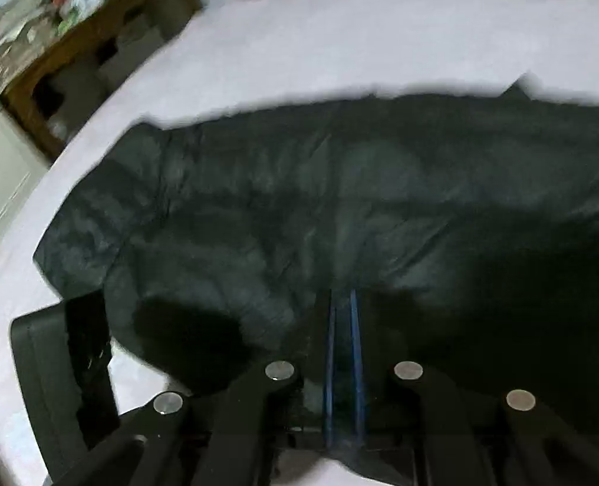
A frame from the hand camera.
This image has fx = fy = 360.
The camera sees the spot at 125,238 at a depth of 24.6 centimeters.
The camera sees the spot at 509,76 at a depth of 28.3 centimeters.
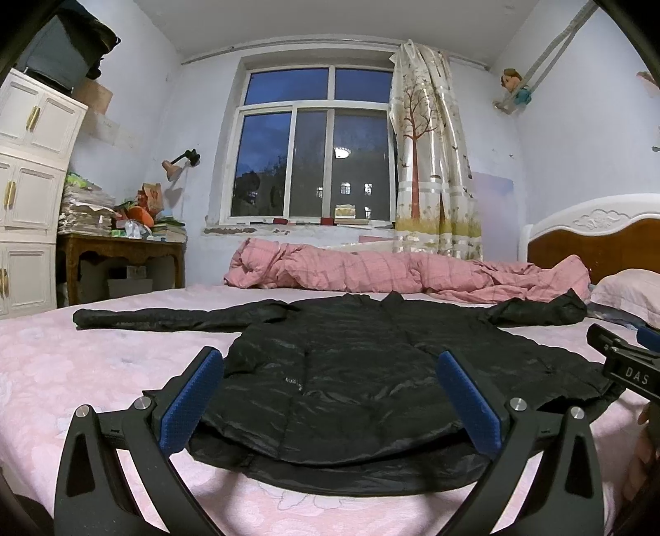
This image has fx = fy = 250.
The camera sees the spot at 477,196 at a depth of 148.5 centimeters.
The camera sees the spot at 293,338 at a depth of 39.7 centimeters.
